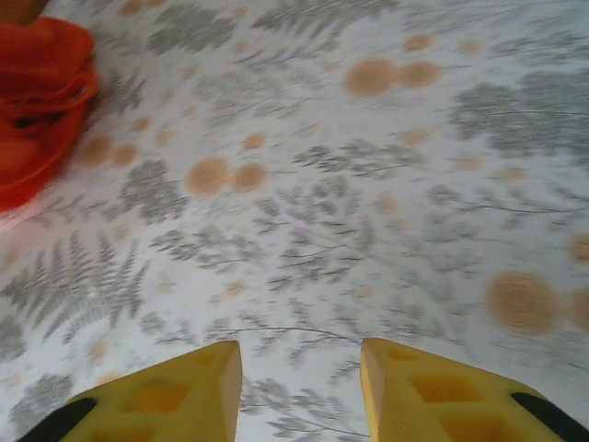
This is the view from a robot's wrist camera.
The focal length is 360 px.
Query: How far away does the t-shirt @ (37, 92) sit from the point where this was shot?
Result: 39.3 cm
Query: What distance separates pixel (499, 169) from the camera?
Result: 25.8 cm
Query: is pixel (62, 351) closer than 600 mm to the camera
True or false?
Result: true
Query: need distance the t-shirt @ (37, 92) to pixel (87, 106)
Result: 5.0 cm
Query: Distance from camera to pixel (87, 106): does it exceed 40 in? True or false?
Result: false
